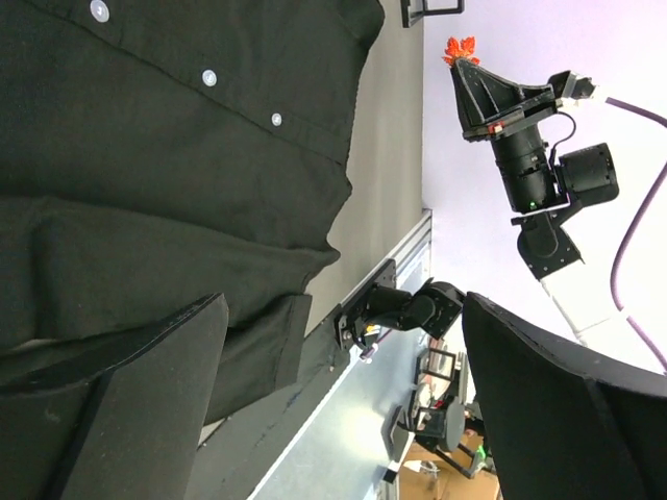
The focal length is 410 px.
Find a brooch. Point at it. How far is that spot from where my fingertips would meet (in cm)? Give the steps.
Where the fingertips would meet: at (341, 303), depth ≈ 14.9 cm
Brooch: at (462, 48), depth ≈ 47.2 cm
Forward = object depth - fingertip depth = 47.2 - 14.9 = 32.3 cm
Right of the fingertips ≈ 14.3 cm
Down from the fingertips ≈ -25.6 cm
Distance = √(forward² + right² + down²) = √(32.3² + 14.3² + (-25.6)²) = 43.6 cm
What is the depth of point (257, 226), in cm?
37.3
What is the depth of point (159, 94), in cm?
28.2
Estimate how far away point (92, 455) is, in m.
0.071
